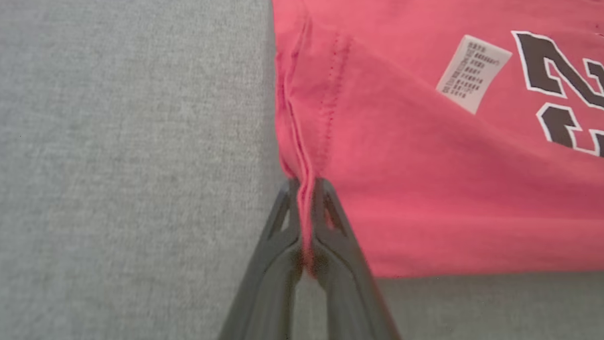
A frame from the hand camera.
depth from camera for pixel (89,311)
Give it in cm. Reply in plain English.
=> Pixel (89,311) is at a depth of 10.5 cm.
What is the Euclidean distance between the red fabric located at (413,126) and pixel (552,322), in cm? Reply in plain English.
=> The segment joining the red fabric located at (413,126) and pixel (552,322) has a length of 10.1 cm.
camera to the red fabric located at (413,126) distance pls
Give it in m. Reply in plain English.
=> The distance from the camera to the red fabric located at (413,126) is 0.135 m.
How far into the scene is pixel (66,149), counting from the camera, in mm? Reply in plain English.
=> The range from the camera to pixel (66,149) is 123 mm.
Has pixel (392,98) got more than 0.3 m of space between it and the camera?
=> No
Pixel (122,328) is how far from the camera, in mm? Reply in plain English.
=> The distance between the lens and pixel (122,328) is 105 mm.
